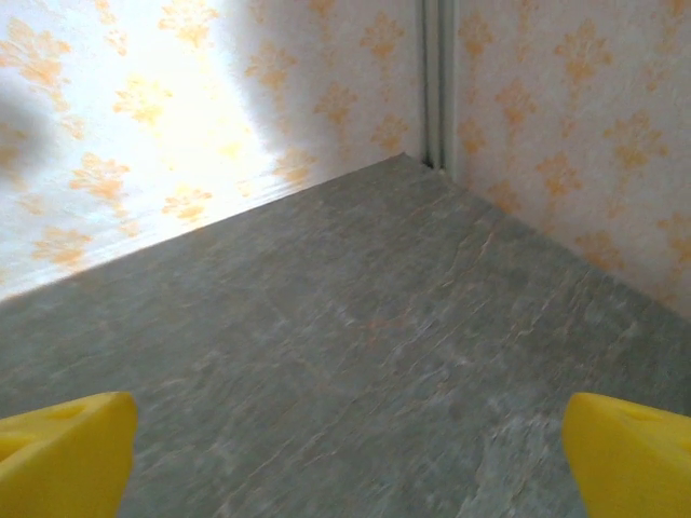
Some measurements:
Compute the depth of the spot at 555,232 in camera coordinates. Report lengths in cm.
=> 48.7
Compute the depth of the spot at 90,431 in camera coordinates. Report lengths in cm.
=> 7.7
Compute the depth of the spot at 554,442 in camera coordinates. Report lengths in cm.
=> 26.9
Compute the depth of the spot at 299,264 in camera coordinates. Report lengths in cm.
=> 44.6
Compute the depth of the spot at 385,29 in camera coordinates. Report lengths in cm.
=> 51.0
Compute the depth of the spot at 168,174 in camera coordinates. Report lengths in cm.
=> 48.5
